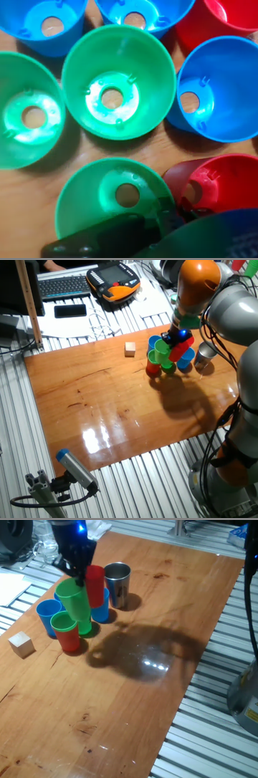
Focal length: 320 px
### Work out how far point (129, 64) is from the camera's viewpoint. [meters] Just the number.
0.280

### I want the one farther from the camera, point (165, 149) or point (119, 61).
point (165, 149)

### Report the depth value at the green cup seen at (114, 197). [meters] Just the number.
0.282

